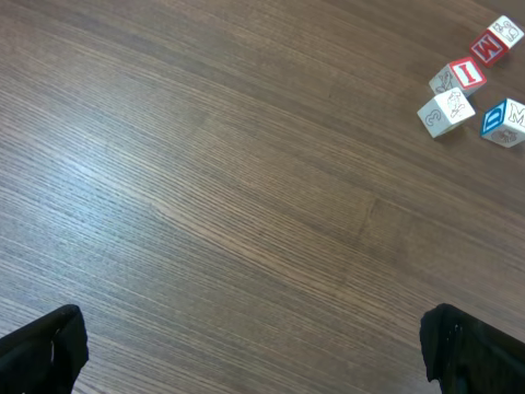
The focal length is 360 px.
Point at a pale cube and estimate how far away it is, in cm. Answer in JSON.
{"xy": [447, 109], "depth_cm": 31.3}
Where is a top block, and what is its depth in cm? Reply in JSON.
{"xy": [503, 34], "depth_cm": 34.9}
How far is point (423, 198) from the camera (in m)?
0.32
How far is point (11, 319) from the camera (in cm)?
23.7
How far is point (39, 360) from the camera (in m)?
0.08
